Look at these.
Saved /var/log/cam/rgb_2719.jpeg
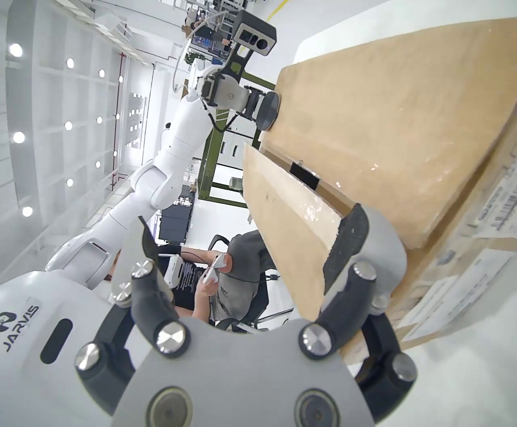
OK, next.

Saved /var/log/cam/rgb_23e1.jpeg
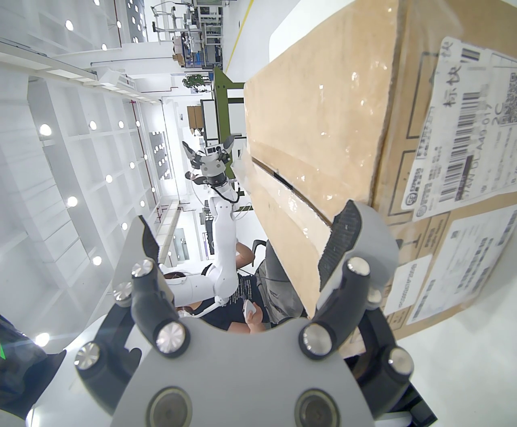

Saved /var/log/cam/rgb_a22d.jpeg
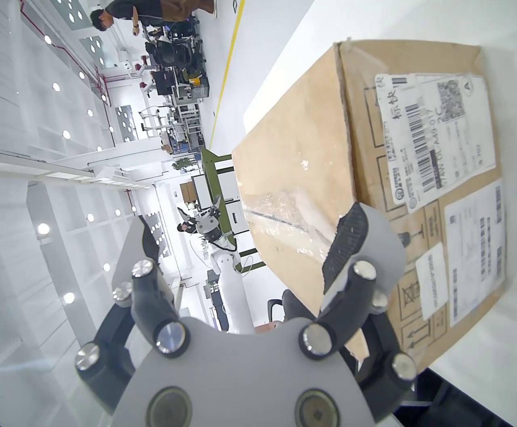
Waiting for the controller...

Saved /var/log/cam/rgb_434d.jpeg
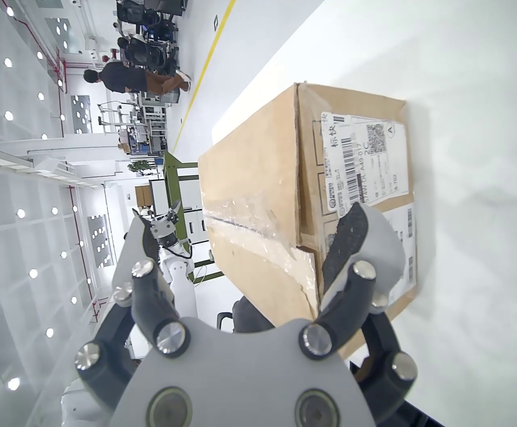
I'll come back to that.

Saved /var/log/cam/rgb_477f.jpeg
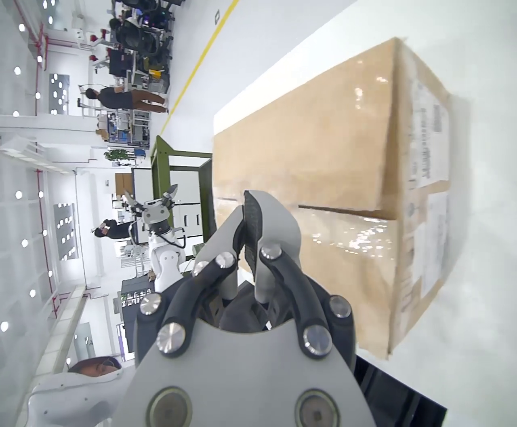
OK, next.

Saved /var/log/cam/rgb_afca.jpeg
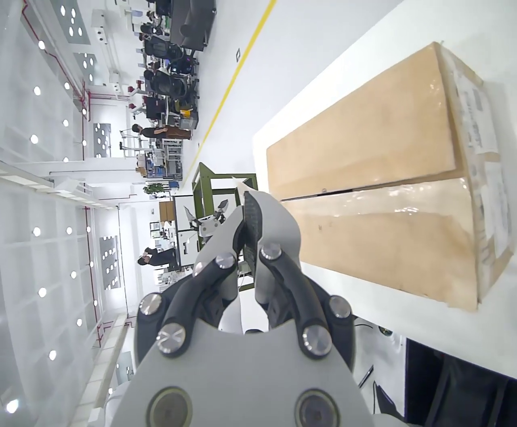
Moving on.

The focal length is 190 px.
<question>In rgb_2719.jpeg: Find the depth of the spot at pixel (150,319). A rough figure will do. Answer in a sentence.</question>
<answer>Judging by eye, the spot at pixel (150,319) is 6 cm from the camera.</answer>
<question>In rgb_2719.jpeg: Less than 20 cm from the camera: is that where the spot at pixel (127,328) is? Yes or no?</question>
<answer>yes</answer>
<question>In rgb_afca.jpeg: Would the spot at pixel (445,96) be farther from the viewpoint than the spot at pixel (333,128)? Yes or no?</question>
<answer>no</answer>
